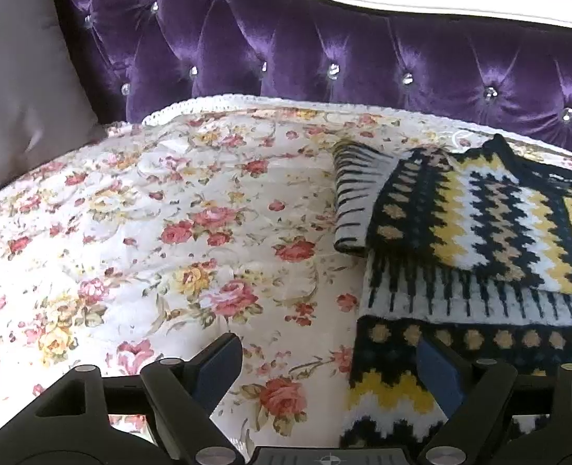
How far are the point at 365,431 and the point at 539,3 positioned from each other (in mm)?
462

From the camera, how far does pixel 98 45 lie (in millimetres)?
454

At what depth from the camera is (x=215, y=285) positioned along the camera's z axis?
22.1 centimetres

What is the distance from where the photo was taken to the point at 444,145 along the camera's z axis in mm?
356

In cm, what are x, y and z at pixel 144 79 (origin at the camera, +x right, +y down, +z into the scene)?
(-20.1, -21.2, 49.0)

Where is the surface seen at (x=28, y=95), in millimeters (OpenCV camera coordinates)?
(-283, -149, 336)

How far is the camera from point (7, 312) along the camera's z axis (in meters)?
0.209

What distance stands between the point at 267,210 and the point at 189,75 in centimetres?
31.1

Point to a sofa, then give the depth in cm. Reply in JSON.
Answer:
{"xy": [386, 56], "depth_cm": 40.7}

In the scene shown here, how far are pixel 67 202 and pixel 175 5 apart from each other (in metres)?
0.303

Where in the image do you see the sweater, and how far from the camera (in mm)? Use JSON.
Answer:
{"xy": [516, 238], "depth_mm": 212}

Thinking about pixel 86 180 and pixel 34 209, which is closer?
pixel 34 209

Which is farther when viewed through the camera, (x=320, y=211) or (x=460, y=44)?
(x=460, y=44)

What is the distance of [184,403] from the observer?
79mm

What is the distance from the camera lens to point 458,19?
1.187ft

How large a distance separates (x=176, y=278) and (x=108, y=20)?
42.6 centimetres

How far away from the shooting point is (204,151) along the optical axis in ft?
1.197

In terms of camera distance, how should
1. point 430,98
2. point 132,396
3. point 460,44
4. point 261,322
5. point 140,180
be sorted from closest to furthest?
point 132,396, point 261,322, point 140,180, point 460,44, point 430,98

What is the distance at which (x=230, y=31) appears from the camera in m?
0.446

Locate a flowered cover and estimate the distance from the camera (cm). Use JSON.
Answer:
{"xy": [151, 238], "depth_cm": 25.9}
